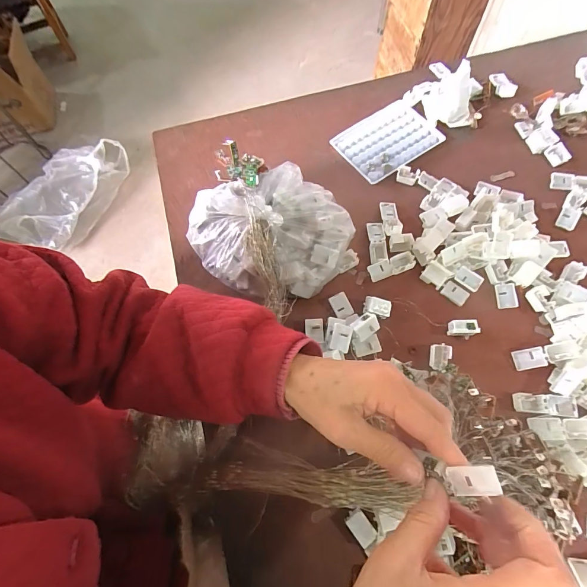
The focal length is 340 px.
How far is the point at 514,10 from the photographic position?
0.926m

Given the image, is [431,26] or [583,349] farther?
[431,26]

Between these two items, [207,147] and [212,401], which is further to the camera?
[207,147]

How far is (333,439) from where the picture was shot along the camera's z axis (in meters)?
0.223

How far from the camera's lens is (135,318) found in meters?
0.316

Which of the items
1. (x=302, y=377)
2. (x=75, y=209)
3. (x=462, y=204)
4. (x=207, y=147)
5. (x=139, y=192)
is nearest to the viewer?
(x=302, y=377)

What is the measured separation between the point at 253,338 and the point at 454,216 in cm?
28.8

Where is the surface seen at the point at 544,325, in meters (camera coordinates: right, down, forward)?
(0.271, 0.035, 0.363)

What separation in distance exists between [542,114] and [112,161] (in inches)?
57.56

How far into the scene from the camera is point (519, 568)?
152 mm

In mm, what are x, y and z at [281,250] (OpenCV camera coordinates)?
(-13, -44, 356)

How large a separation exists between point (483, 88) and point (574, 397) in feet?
1.421

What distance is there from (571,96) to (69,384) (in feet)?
2.326

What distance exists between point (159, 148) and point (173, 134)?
3.1cm

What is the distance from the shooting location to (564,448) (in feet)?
1.013

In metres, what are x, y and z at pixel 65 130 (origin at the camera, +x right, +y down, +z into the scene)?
(-1.052, -0.750, 1.590)

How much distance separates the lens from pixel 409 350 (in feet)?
1.169

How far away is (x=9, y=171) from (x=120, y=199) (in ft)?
1.487

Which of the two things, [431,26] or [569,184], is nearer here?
[569,184]

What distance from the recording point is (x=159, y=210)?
51.31 inches

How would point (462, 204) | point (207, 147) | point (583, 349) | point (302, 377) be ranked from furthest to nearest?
1. point (207, 147)
2. point (462, 204)
3. point (583, 349)
4. point (302, 377)

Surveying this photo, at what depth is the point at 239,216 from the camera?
1.136 ft

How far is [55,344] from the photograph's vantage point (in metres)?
0.271
